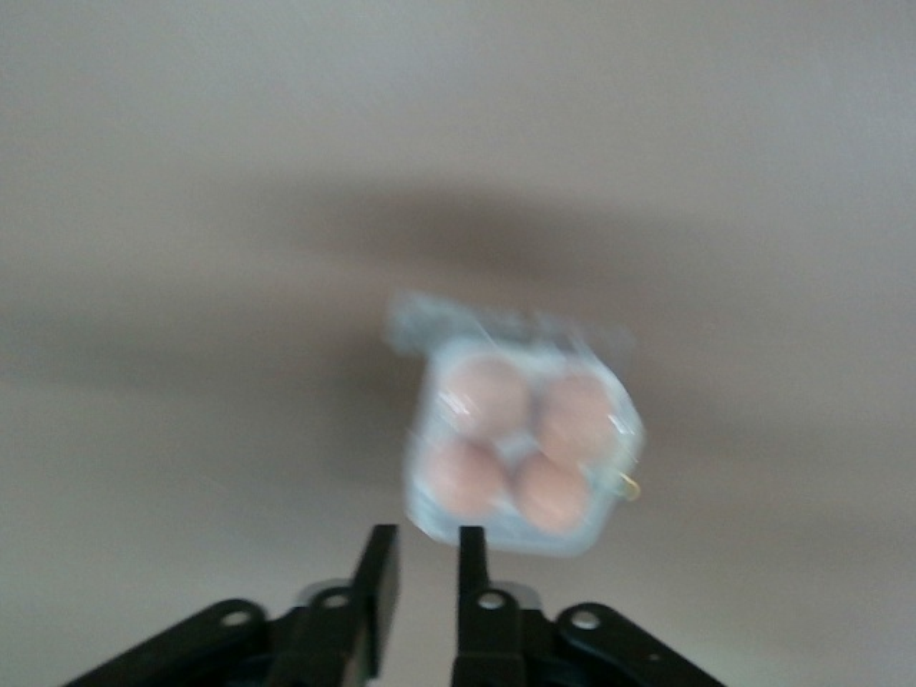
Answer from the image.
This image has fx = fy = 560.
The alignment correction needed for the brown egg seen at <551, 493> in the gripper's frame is 2.2 inches to the right and 0.9 inches down.
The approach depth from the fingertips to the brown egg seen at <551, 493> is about 4.9 inches.
